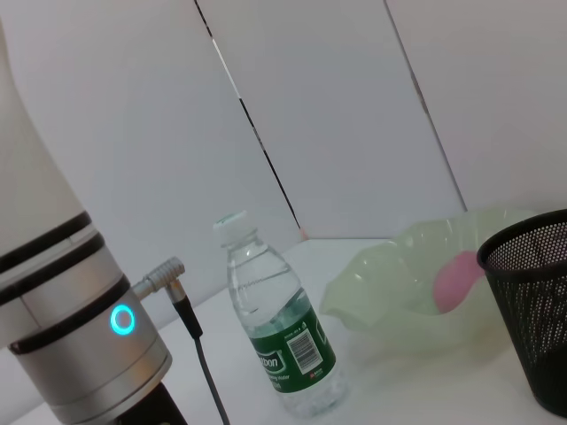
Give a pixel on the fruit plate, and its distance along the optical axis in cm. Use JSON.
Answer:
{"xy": [399, 283], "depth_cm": 56.8}

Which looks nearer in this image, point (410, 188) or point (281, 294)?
point (281, 294)

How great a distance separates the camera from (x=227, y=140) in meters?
0.93

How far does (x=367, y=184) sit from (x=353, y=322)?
34.4 cm

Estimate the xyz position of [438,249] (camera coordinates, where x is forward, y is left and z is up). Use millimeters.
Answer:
(574, -159, -38)

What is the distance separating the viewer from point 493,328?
43.7cm

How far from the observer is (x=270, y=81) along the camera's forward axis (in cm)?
83.9

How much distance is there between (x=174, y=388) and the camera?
62.0cm

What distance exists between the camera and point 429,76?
58.8 cm

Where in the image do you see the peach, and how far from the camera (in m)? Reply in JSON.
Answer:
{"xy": [457, 280], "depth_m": 0.466}

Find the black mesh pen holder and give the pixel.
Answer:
(535,300)

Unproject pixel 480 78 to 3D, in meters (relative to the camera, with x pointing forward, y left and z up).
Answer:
(0.537, -0.190, 0.135)

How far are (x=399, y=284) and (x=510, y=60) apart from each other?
0.24m

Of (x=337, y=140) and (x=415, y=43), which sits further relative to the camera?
(x=337, y=140)

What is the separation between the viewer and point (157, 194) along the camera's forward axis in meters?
0.87

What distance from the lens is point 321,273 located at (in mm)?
776

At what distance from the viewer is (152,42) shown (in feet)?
2.85

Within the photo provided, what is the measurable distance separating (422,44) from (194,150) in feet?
1.47

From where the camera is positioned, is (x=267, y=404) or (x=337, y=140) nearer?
(x=267, y=404)

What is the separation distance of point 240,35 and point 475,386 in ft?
2.11
